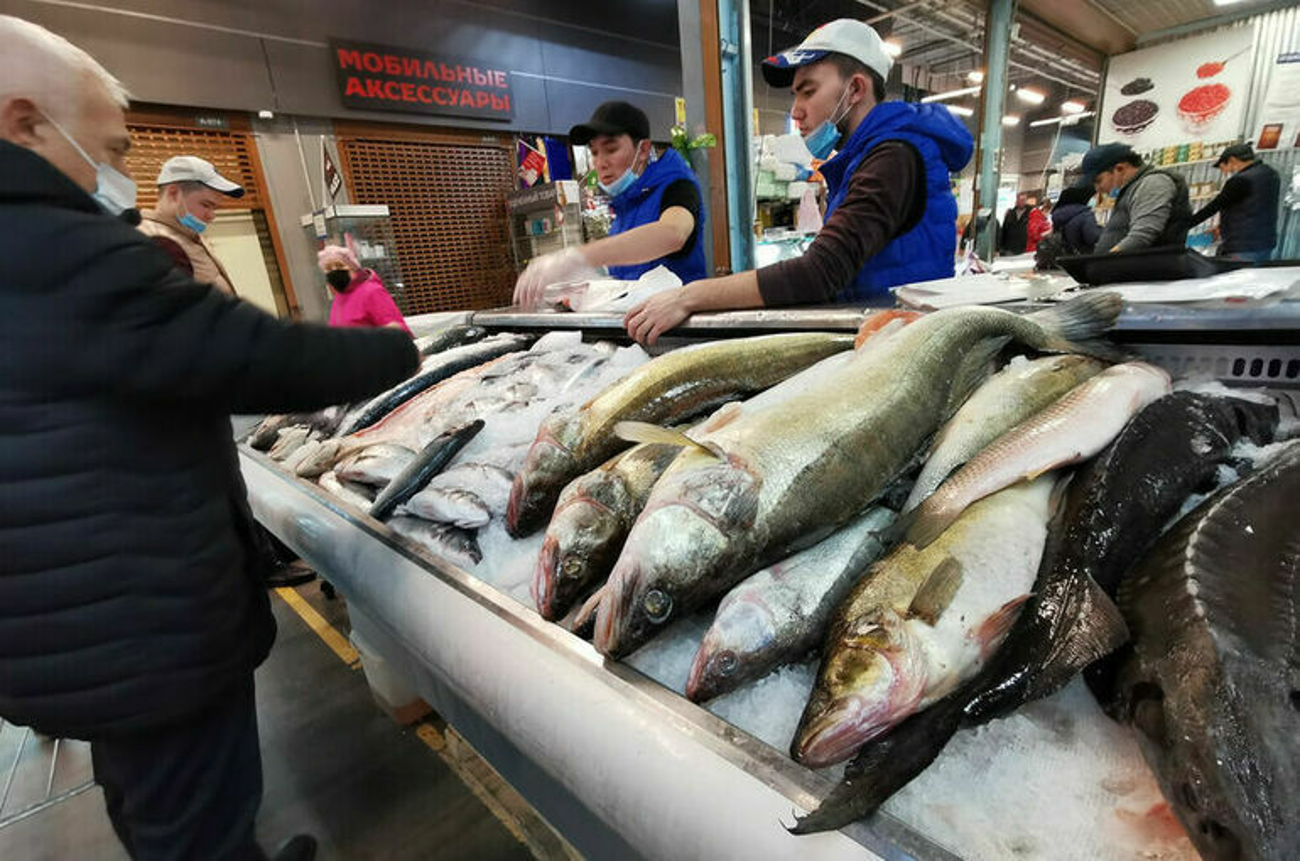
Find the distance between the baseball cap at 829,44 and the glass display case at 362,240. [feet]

Around 11.0 ft.

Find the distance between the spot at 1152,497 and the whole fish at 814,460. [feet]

Around 1.1 ft.

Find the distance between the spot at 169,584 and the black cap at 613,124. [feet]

Around 5.0 ft.

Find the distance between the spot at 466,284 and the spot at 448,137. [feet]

Around 3.5 ft.

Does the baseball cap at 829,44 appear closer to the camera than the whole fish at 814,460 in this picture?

Nope.

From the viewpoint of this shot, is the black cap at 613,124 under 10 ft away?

Yep.

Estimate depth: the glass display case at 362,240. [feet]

Around 13.2 ft.

